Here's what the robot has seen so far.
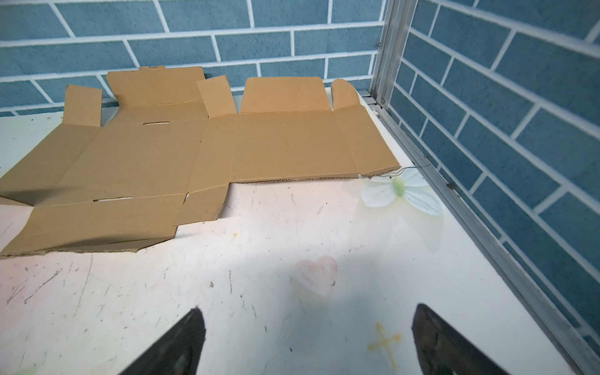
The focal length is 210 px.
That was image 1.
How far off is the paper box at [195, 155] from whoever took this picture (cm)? 28.4 cm
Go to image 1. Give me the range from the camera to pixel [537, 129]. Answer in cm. 20.5 cm
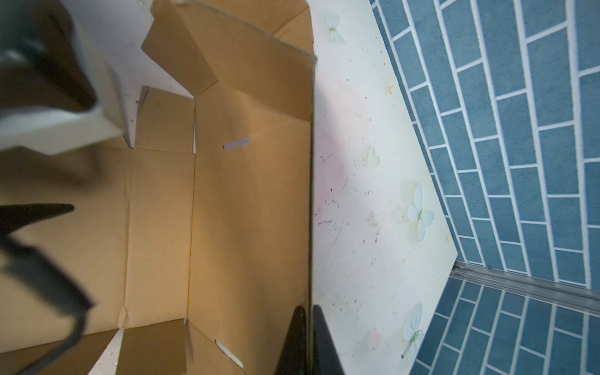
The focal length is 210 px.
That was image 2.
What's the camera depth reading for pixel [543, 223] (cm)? 40.8 cm
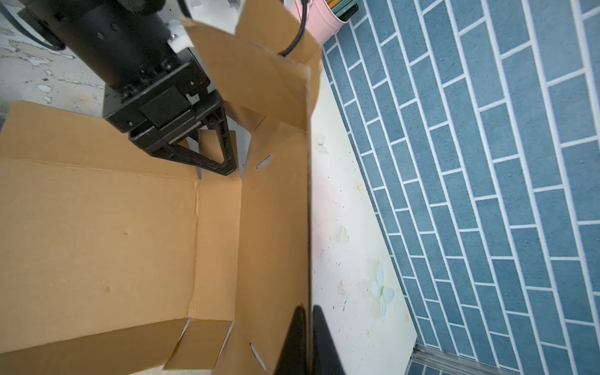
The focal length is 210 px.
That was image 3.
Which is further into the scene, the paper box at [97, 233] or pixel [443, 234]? Pixel [443, 234]
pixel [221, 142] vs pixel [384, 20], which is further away Pixel [384, 20]
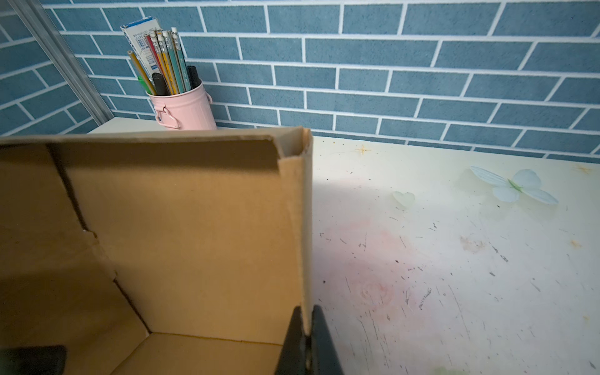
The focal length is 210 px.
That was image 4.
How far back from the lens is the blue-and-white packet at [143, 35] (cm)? 31.7 cm
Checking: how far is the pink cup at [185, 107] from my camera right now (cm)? 36.9 cm
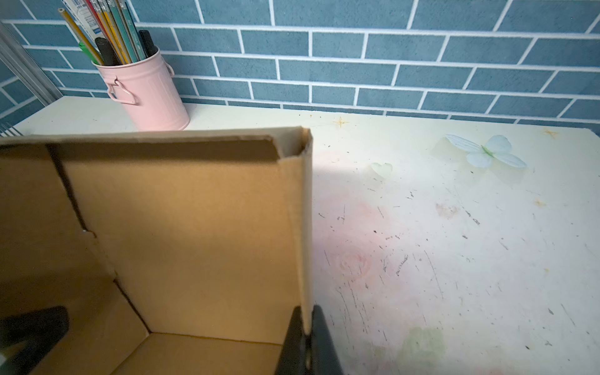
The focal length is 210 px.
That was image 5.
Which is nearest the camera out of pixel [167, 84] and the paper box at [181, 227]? The paper box at [181, 227]
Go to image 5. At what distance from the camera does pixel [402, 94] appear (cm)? 41.0 cm
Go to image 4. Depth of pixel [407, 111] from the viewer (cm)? 40.9 cm
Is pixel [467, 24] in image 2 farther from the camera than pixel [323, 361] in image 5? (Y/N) Y
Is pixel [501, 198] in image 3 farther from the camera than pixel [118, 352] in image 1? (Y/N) Y
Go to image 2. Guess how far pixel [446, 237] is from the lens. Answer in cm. 54.5 cm
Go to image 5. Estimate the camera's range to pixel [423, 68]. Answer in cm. 37.4 cm
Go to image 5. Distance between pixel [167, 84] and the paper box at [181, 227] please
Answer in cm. 35.0 cm
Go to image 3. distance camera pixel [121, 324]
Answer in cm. 18.3 cm
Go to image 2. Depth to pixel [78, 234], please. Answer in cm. 16.3 cm
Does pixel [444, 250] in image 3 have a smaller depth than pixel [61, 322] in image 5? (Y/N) N
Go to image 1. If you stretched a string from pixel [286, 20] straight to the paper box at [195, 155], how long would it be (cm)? 25.1 cm
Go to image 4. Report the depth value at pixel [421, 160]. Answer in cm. 40.7 cm
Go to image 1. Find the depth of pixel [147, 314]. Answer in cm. 16.4 cm
